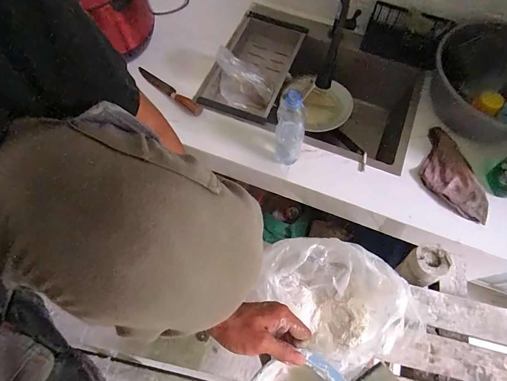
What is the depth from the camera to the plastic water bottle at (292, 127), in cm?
74.6
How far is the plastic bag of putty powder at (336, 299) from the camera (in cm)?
53.1
